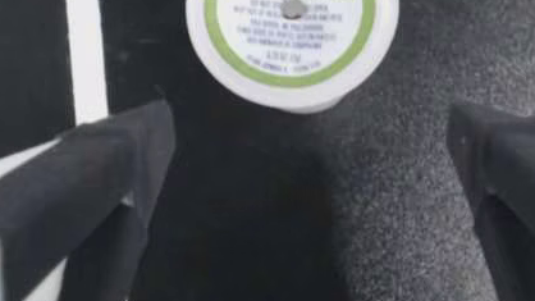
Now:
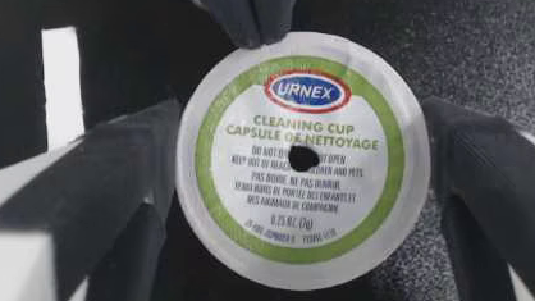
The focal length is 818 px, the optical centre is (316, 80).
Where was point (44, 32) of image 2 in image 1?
out of view
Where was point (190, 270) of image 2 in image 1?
[192, 130]
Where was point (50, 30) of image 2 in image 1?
out of view
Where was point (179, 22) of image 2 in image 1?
out of view
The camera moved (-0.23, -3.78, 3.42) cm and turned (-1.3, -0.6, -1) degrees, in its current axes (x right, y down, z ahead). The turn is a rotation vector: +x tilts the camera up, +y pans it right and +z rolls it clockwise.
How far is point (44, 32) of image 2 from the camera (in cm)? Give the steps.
Match in image 1: out of view, so can't triangulate
Depth: about 21.0 cm
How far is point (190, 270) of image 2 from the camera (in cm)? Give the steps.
Match in image 1: (192, 130)
Lens distortion: small
Without the rotation = (192, 130) rotated by (1.3, 0.6, 1) degrees = (200, 109)
Disparity in y = 109 - 270 = -161 px
Pixels from centre = 109 - 80 = 29 px
Depth = (focal length * move down - pixels from centre * move ahead) / disparity = (818 * (-3.78) - 29 * 3.42) / (-161) = (-3092.04 - 99.18) / (-161) = -3191.22 / (-161) = 19.8 cm
